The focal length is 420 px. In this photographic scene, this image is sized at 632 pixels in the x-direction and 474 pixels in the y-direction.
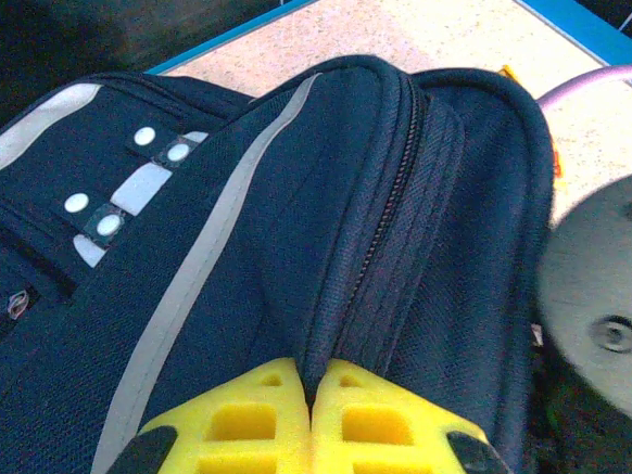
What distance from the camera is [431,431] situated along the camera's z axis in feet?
0.21

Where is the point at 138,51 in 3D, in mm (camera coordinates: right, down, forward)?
(-188, -196, 435)

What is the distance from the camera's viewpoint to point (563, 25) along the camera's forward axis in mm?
499

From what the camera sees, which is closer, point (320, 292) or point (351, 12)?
point (320, 292)

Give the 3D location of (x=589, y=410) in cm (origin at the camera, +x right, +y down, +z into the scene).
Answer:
(4.9, 3.1, 7.6)

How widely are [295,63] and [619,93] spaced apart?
34.6 centimetres

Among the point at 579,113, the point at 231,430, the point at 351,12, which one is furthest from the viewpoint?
the point at 351,12

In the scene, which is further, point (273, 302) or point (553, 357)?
point (273, 302)

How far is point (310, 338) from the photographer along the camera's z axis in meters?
0.09

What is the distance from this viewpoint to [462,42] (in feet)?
1.56

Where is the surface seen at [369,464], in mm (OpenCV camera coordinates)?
(7, 31, 58)

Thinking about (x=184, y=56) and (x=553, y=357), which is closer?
(x=553, y=357)

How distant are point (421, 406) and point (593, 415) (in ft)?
0.11

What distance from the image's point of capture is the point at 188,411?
68 mm

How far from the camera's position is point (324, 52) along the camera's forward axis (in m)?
0.46

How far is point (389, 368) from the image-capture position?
0.10 meters

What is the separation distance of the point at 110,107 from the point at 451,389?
0.34m

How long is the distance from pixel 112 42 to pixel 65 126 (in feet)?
0.43

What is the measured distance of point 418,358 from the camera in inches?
3.86

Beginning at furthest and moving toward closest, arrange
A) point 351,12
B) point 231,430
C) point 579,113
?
point 351,12
point 579,113
point 231,430

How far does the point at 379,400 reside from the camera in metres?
0.07

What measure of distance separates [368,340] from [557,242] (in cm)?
4.4

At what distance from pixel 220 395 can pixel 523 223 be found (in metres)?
0.08
